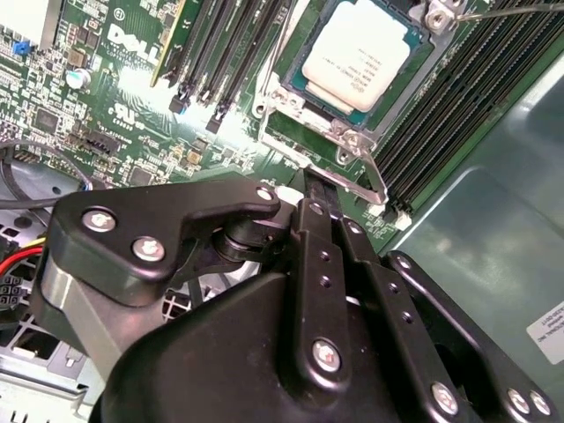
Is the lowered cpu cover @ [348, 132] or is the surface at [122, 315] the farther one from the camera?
the lowered cpu cover @ [348, 132]
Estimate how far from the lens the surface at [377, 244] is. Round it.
about 24 cm
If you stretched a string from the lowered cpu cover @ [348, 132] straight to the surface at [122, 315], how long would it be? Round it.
about 16 cm
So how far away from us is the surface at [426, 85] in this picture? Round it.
about 18 cm
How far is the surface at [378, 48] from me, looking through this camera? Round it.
about 17 cm
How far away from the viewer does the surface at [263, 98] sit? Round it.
about 19 cm
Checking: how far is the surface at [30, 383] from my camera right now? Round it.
about 19 cm
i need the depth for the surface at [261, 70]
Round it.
about 18 cm
